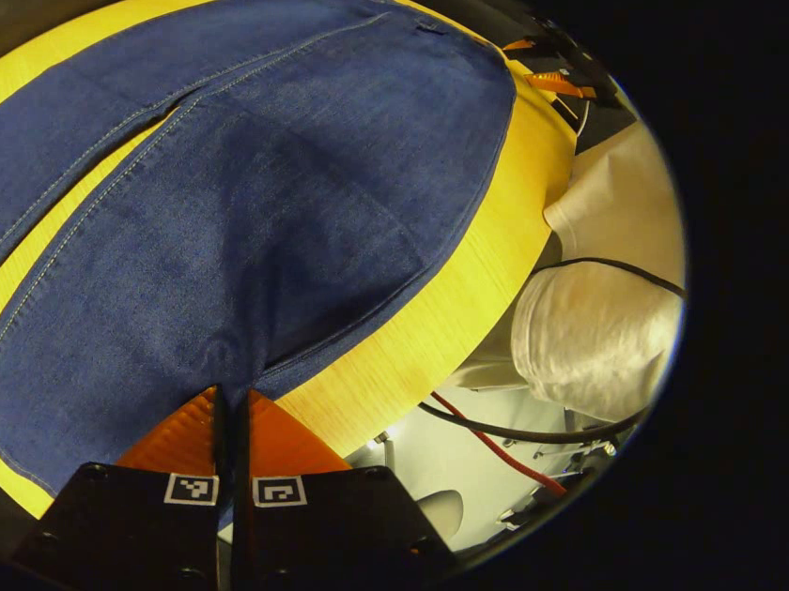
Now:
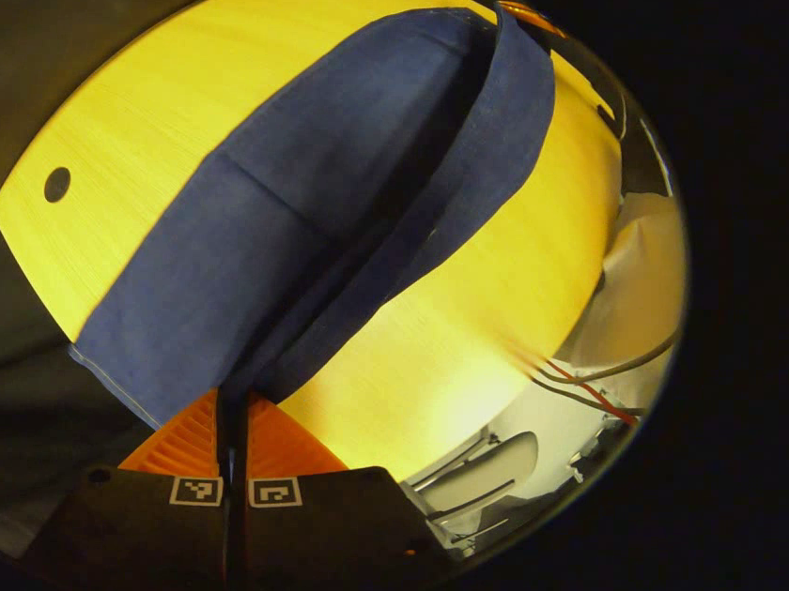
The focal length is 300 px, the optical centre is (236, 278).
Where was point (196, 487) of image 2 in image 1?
on the gripper
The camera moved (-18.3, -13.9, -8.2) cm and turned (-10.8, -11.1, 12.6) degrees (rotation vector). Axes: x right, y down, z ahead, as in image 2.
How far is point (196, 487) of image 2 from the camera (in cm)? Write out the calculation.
Same point in image 1: it moves with the camera, so can't triangulate
Depth ≈ 6.4 cm
